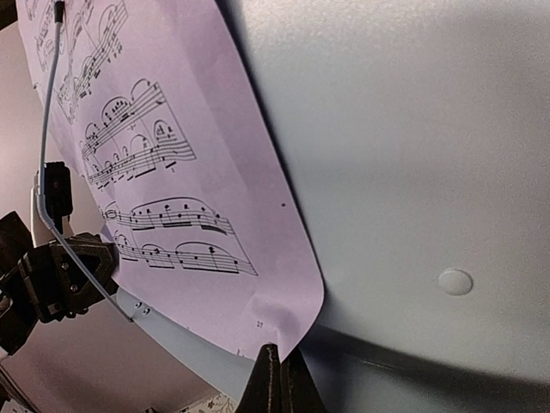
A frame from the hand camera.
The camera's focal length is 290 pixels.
Is point (340, 393) located more distant from the camera compared to point (86, 396)? (Y/N) -> N
Any idea how far point (105, 320) is from point (168, 342)? -> around 0.511 m
Estimate the distance that separates point (423, 315) and point (86, 396). -> around 0.817 m
What is the depth value of point (36, 331)? -> around 0.453 m
How far into the scene is point (45, 53), counting from the camera? -> around 0.120 m
Please tell me the depth of point (168, 342) as seen from the camera. -> around 0.147 m
how far is it point (45, 53) to point (36, 331) -> around 0.635 m
Tell me the distance from the viewpoint to point (105, 320). -> around 0.521 m
